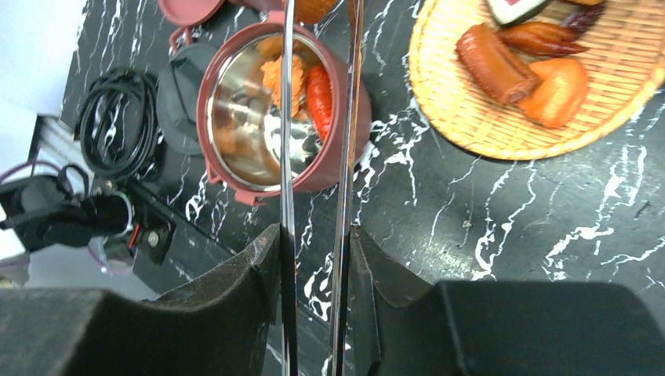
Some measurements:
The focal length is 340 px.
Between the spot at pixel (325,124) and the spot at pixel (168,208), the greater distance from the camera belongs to the spot at pixel (168,208).
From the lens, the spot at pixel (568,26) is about 24.0 centimeters away.
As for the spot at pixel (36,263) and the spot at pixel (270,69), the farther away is the spot at pixel (36,263).
